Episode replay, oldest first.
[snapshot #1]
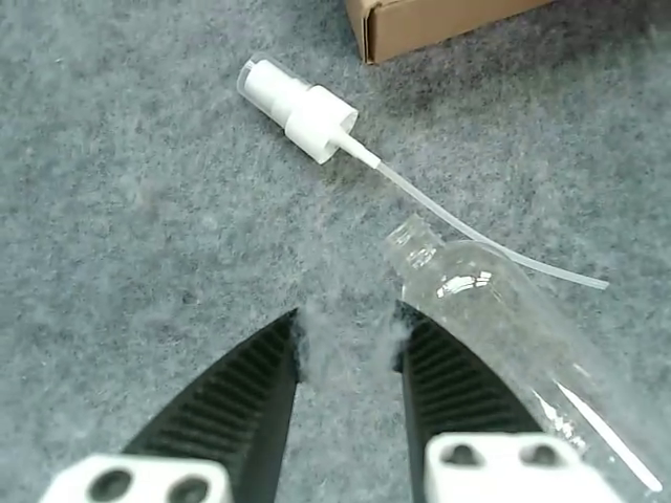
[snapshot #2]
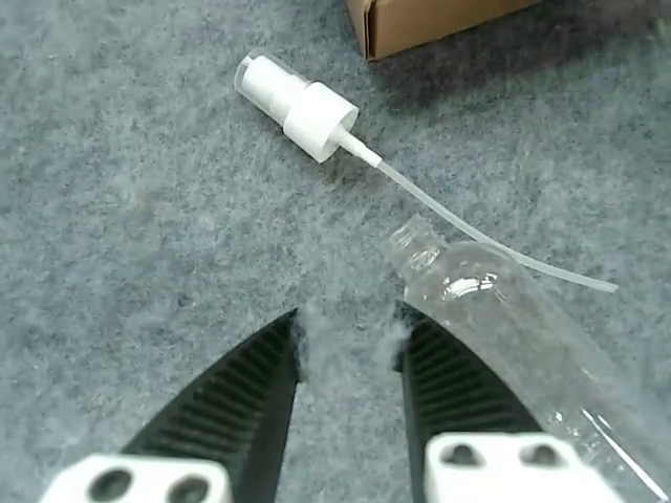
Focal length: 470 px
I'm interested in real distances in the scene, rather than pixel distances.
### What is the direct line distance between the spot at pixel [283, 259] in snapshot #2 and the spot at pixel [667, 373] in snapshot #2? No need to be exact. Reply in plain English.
The real-world distance between the spot at pixel [283, 259] in snapshot #2 and the spot at pixel [667, 373] in snapshot #2 is approximately 142mm.

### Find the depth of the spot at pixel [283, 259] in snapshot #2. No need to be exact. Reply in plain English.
The camera sees the spot at pixel [283, 259] in snapshot #2 at a depth of 176mm.

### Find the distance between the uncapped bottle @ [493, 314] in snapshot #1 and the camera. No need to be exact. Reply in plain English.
The camera sees the uncapped bottle @ [493, 314] in snapshot #1 at a depth of 175mm.

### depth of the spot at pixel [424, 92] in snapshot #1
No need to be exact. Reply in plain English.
The spot at pixel [424, 92] in snapshot #1 sits 177mm from the camera.

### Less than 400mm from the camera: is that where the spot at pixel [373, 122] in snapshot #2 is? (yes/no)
Yes

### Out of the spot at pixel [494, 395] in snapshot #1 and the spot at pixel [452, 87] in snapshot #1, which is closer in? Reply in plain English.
Of the spot at pixel [494, 395] in snapshot #1 and the spot at pixel [452, 87] in snapshot #1, the camera is closer to the spot at pixel [494, 395] in snapshot #1.

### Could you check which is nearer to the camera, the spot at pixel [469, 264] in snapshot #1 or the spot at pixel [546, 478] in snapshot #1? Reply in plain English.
Of the two, the spot at pixel [469, 264] in snapshot #1 and the spot at pixel [546, 478] in snapshot #1, the one nearest the camera is the spot at pixel [546, 478] in snapshot #1.

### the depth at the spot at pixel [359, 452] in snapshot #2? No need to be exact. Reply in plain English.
The depth of the spot at pixel [359, 452] in snapshot #2 is 174mm.

